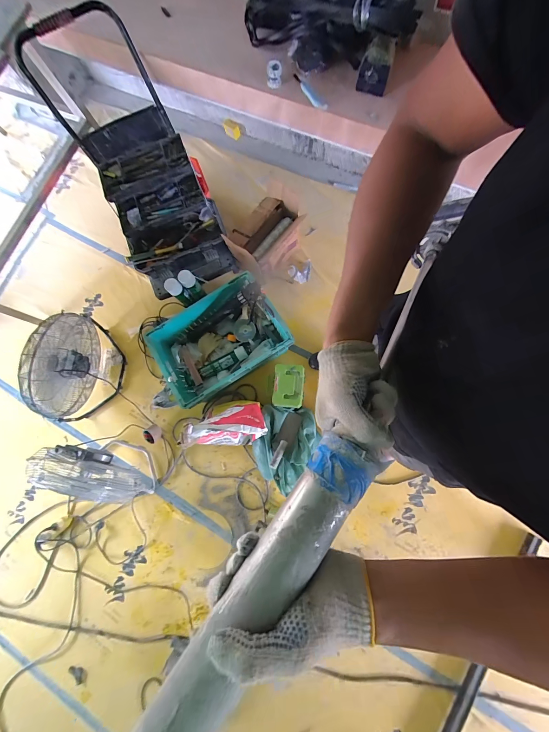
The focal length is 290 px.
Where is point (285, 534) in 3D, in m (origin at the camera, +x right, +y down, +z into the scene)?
(0.012, 0.156, 0.265)

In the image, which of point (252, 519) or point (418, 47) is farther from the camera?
point (252, 519)

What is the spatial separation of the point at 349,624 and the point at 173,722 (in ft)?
0.500

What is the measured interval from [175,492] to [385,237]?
57.59 inches

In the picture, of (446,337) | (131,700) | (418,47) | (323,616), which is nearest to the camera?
(323,616)

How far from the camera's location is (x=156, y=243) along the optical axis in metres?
1.494

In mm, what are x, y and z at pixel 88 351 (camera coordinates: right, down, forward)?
(-917, -74, 1439)

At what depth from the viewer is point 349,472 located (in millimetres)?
278

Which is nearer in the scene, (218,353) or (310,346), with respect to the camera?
(218,353)

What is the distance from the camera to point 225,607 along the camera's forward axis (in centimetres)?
25.3

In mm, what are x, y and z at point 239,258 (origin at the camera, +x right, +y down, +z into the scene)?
(-167, -527, 1406)

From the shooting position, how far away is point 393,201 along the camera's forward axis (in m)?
0.313

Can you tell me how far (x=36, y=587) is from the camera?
1397mm

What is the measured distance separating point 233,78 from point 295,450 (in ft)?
4.792

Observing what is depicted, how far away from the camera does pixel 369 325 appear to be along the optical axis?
364mm

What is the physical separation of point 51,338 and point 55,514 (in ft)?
2.847

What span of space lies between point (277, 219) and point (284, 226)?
0.157 ft

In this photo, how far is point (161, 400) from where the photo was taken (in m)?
1.502

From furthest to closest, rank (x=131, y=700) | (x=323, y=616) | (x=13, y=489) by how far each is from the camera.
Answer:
(x=13, y=489) > (x=131, y=700) > (x=323, y=616)

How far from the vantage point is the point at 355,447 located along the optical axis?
28.5 centimetres

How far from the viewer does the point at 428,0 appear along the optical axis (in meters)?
0.761

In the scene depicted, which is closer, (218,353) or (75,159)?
(218,353)

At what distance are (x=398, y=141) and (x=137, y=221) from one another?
1.422m
